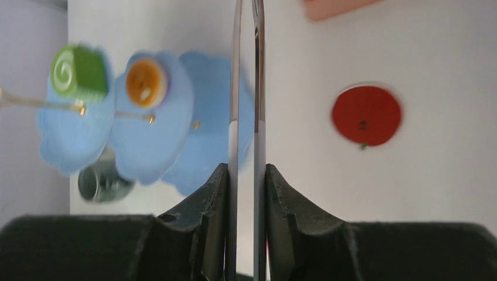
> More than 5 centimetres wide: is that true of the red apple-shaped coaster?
yes
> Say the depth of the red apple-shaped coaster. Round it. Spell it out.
thirty-two centimetres
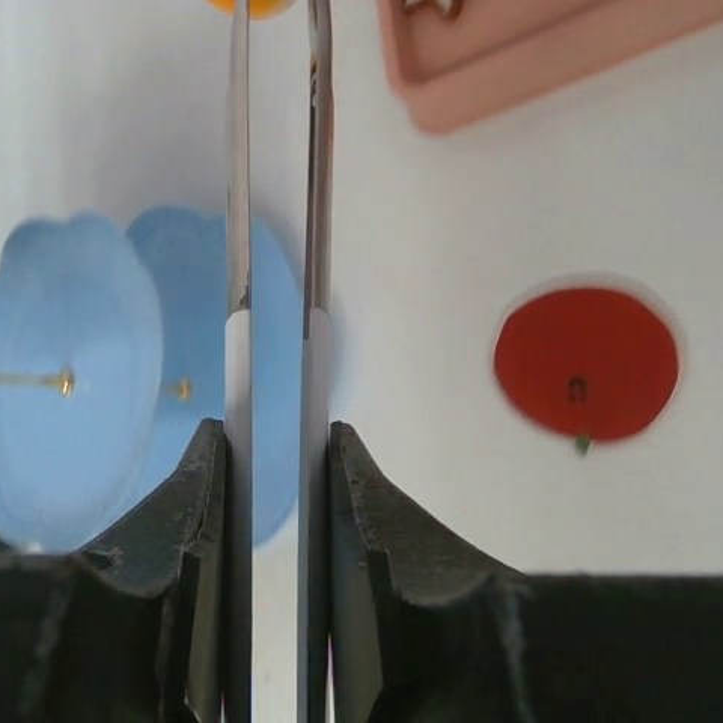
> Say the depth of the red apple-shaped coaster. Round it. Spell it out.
thirty-two centimetres
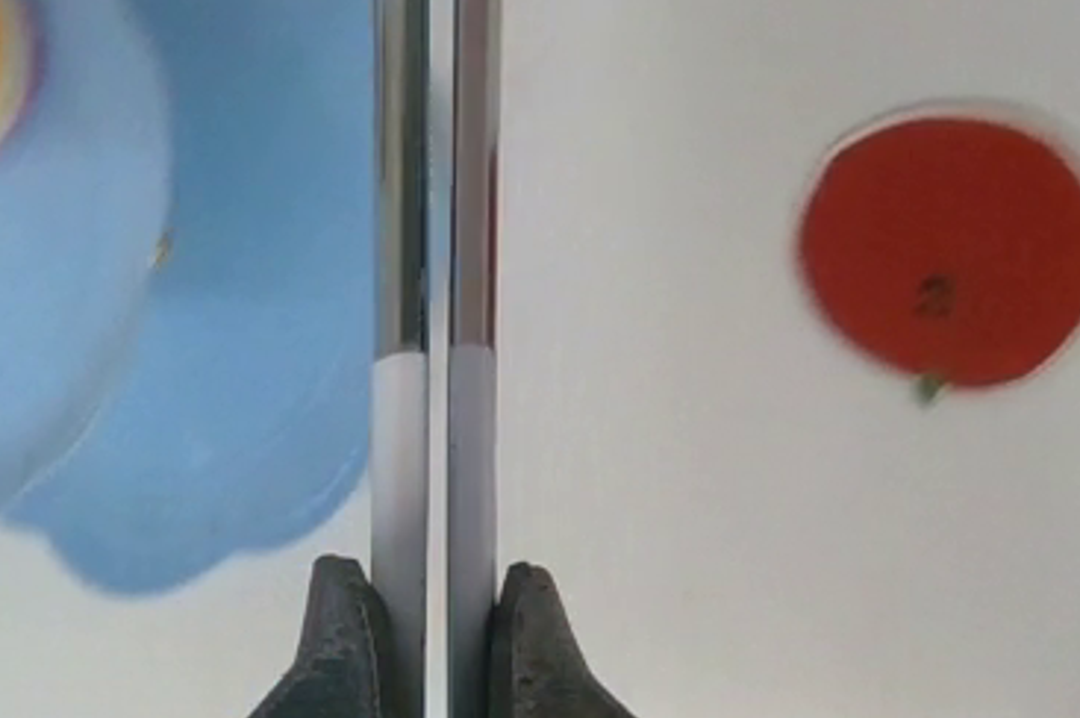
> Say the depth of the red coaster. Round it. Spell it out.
thirty-six centimetres
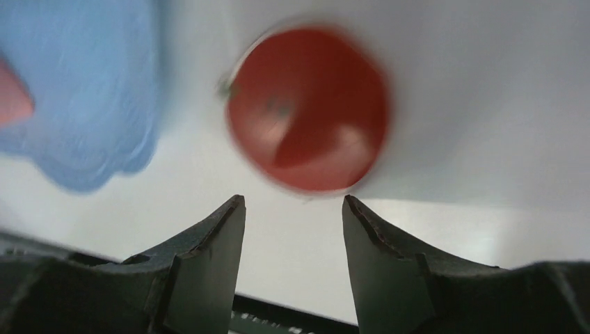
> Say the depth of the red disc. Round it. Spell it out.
thirteen centimetres
